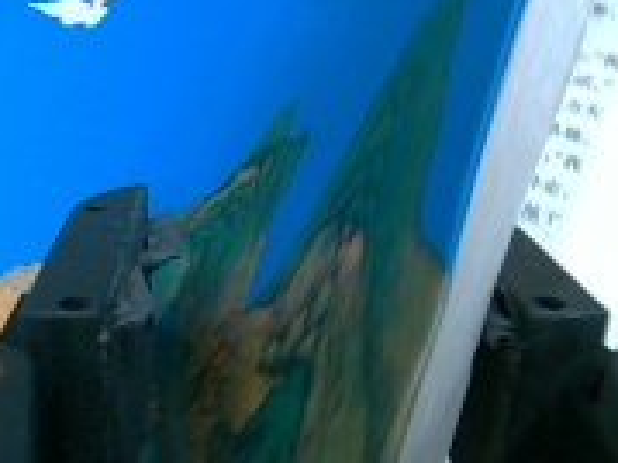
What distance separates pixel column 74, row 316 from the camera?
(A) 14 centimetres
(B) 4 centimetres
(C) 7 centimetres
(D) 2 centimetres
C
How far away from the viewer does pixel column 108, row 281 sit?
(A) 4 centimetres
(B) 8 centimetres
B
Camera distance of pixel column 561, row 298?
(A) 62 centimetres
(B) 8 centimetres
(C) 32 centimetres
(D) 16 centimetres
B
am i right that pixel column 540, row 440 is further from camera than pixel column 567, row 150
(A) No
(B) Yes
A
